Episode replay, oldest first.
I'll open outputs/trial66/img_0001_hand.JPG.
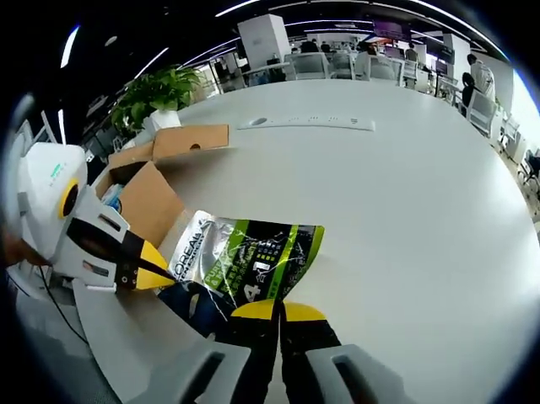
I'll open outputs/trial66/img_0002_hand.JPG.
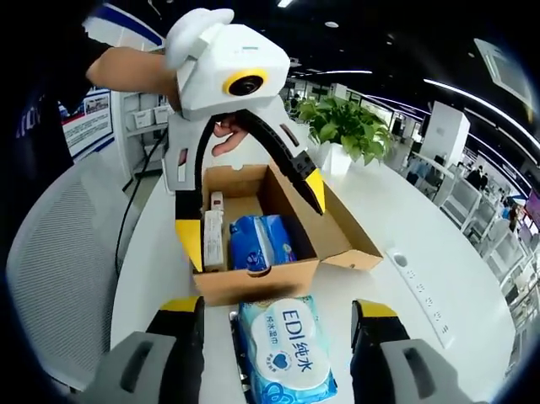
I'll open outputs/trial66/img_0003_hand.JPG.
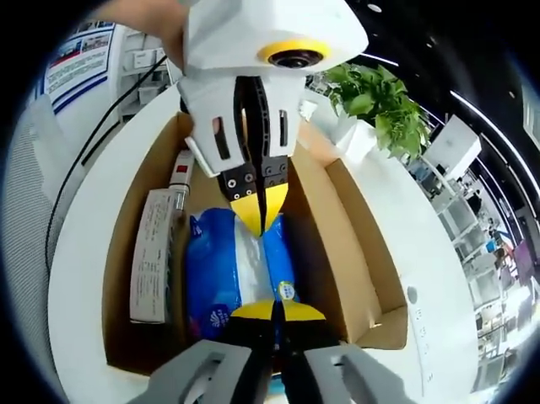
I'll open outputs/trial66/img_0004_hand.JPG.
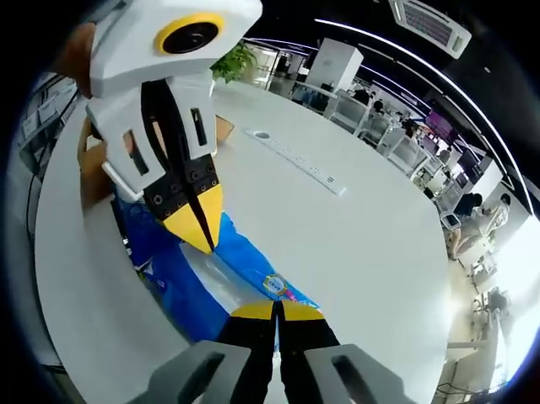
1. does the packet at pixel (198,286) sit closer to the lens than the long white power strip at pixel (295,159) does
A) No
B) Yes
B
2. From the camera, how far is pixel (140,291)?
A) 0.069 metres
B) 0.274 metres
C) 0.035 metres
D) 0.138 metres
D
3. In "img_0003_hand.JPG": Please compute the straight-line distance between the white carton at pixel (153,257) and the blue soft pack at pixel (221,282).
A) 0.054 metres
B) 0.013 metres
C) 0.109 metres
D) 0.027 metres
A
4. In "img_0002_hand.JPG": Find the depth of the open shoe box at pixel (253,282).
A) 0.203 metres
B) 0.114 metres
A
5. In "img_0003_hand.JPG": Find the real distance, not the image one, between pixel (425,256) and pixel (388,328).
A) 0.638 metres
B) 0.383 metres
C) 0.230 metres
B
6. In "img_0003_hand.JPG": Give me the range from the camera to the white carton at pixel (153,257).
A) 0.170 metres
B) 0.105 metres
B
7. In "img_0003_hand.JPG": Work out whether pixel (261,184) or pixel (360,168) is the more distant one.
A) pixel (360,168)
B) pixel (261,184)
A
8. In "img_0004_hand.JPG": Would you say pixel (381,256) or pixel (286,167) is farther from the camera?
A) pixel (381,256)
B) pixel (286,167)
B
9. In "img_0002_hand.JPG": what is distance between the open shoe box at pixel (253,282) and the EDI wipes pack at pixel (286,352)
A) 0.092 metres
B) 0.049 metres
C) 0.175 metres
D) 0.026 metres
A
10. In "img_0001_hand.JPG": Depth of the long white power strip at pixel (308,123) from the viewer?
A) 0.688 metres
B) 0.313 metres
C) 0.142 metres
B
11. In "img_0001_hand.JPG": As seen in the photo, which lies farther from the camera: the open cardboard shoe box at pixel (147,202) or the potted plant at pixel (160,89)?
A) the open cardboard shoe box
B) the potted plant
B
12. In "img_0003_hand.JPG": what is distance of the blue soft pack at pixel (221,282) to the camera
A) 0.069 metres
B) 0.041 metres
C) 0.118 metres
C
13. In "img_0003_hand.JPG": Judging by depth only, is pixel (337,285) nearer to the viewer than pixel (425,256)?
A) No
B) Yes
B
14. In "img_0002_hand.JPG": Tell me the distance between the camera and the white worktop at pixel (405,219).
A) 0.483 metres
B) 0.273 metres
A
